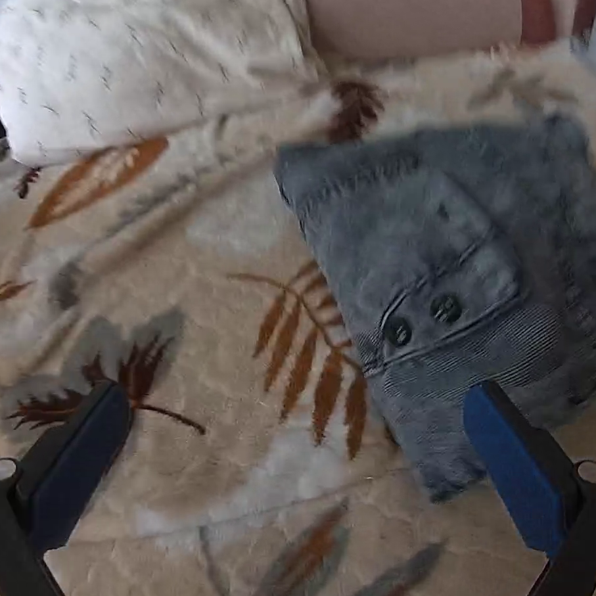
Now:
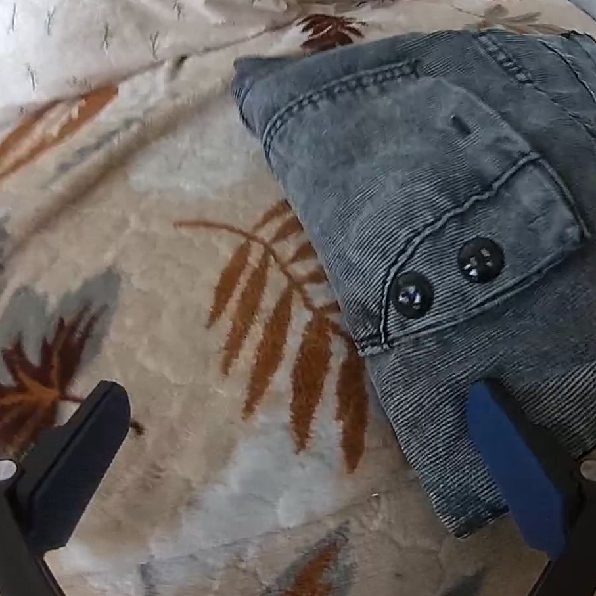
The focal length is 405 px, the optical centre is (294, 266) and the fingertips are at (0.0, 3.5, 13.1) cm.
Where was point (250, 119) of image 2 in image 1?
[288, 195]
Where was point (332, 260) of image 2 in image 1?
[346, 307]
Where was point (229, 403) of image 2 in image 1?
[269, 412]
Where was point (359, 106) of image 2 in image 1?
[371, 194]
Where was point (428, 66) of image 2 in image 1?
[427, 160]
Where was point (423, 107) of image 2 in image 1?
[418, 196]
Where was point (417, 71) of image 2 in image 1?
[417, 165]
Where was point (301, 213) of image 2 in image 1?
[326, 273]
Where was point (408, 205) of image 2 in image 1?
[399, 269]
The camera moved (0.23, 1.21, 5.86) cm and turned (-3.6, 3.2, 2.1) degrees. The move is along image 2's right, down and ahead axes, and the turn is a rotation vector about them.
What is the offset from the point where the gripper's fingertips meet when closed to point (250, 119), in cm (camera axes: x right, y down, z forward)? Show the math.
Match in image 1: (288, 195)
Lens distortion: too large to triangulate
Depth by eye ≈ 18.6 cm
Right of the camera ≈ -2.1 cm
Down from the camera ≈ -7.2 cm
From the fingertips = (right, down, depth) − fingertips = (-2.1, -7.2, 18.6) − (0.0, 3.5, 13.1) = (-2.1, -10.7, 5.5) cm
Between the fingers? no
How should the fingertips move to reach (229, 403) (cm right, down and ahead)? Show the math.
Match in image 1: (269, 412)
Lens distortion: too large to triangulate
Depth by eye ≈ 13.6 cm
Right of the camera ≈ -2.3 cm
Down from the camera ≈ 4.8 cm
From the fingertips = (right, down, depth) − fingertips = (-2.3, 4.8, 13.6) − (0.0, 3.5, 13.1) = (-2.3, 1.3, 0.5) cm
Between the fingers? maybe
